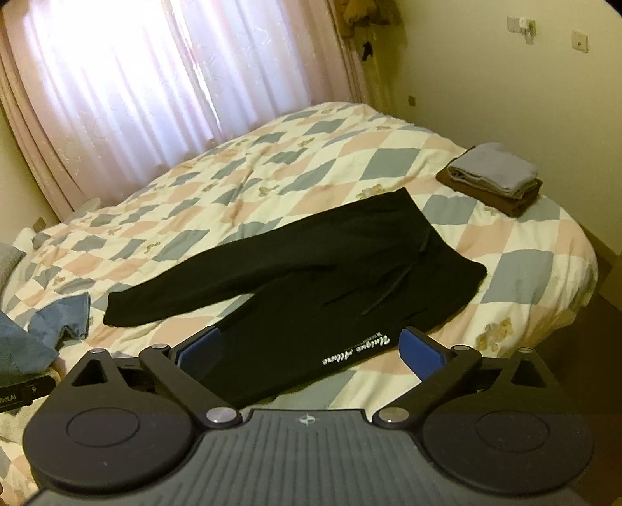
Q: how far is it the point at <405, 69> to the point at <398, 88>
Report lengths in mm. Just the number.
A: 226
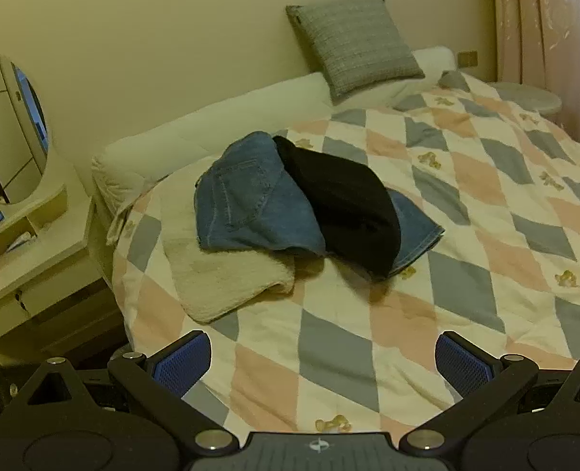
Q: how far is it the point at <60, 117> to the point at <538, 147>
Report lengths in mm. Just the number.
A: 1511
